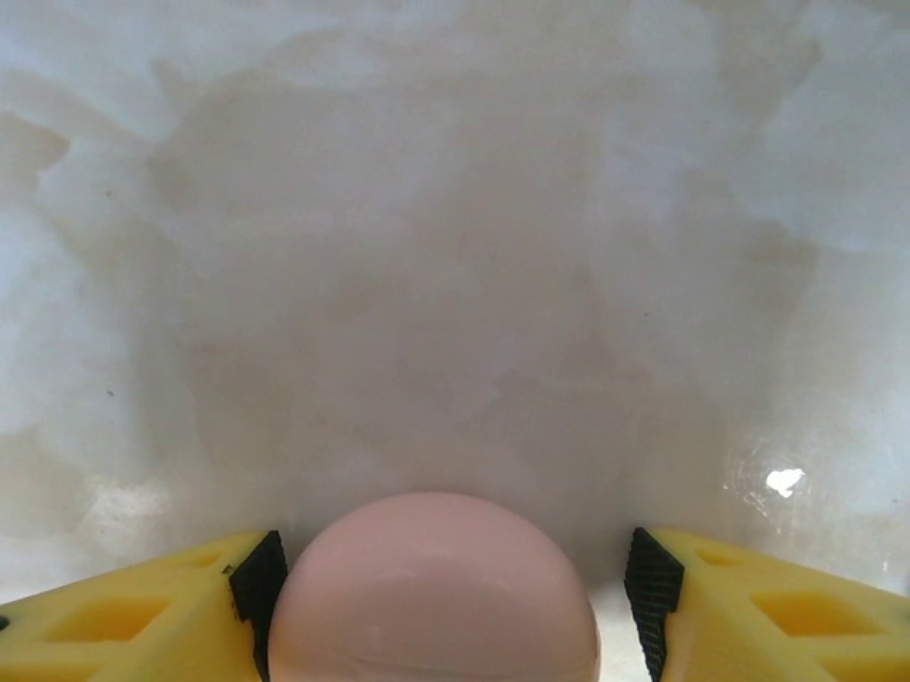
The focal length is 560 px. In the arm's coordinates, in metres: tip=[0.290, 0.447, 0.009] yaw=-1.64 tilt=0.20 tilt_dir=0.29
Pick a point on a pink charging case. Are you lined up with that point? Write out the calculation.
Pink charging case: pixel (431, 590)
Where the gripper would land: (459, 558)
Offset right in the image ≈ -0.002 m
Offset up in the image ≈ 0.007 m, ignoring height (the point only appears below the landing spot because of the viewpoint)
Image right, in the arm's axes = (cos(yaw), sin(yaw)) = (cos(-1.64), sin(-1.64)) = (-0.069, -0.998)
Image up, in the arm's axes = (-sin(yaw), cos(yaw)) = (0.998, -0.069)
Move = offset right · image right + offset up · image up = -0.002 · (-0.069, -0.998) + 0.007 · (0.998, -0.069) = (0.007, 0.002) m
Goal = tip + move = (0.290, 0.447) + (0.007, 0.002) = (0.297, 0.449) m
Length of the move = √(0.007² + 0.002²) = 0.007 m
Lined up (within 0.02 m)? 0.007 < 0.02, so yes
